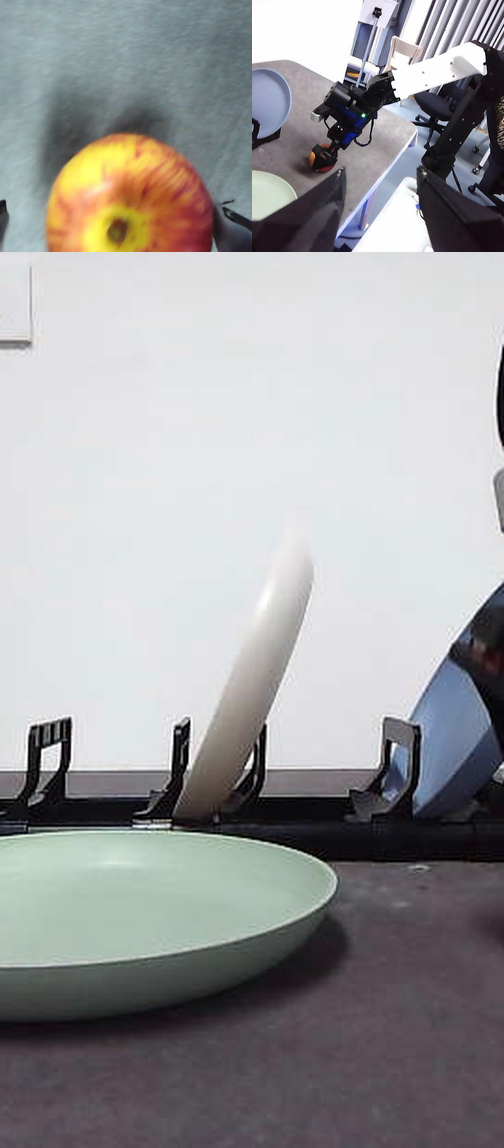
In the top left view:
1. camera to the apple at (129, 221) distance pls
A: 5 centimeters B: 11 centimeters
B
